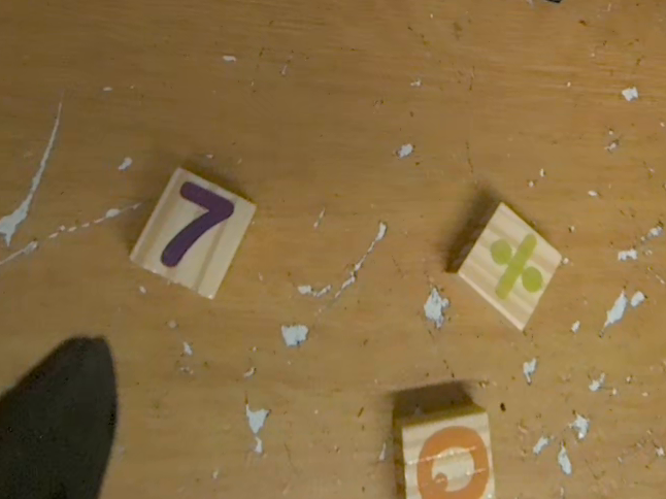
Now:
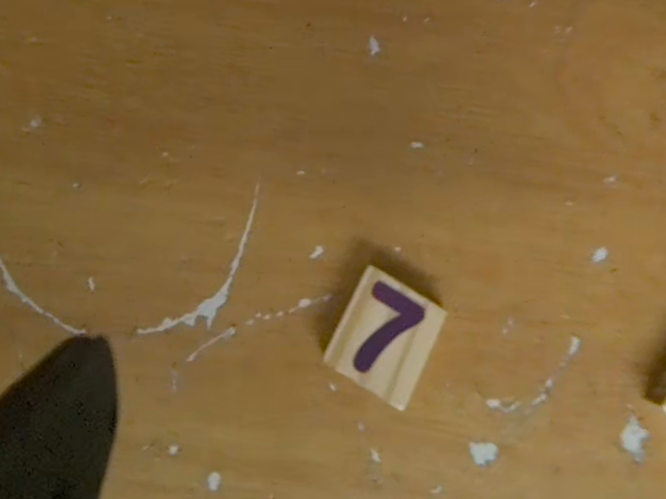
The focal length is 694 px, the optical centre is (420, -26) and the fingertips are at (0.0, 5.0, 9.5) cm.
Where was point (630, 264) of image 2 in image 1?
[433, 156]
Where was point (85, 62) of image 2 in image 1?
out of view
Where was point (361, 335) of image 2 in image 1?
[168, 233]
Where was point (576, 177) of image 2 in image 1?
[385, 82]
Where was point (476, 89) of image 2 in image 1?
[289, 5]
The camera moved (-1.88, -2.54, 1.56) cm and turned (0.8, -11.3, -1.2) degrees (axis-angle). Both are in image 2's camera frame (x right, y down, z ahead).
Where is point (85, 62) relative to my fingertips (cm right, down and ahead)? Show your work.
Same point in image 1: out of view, so can't triangulate
Depth ≈ 24.6 cm
Right of the camera ≈ -11.9 cm
Down from the camera ≈ 2.9 cm
From the fingertips = (right, down, depth) - fingertips = (-11.9, 2.9, 24.6) - (0.0, 5.0, 9.5) = (-11.9, -2.1, 15.1) cm
Would closing now pinch that exact spot? no
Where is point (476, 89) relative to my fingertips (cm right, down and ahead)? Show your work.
Same point in image 1: (289, 5)
Lens distortion: small, but non-square pixels can throw off triangulation
Depth ≈ 25.8 cm
Right of the camera ≈ 2.1 cm
Down from the camera ≈ 4.0 cm
From the fingertips = (right, down, depth) - fingertips = (2.1, 4.0, 25.8) - (0.0, 5.0, 9.5) = (2.1, -1.0, 16.3) cm
Would closing now pinch that exact spot? no
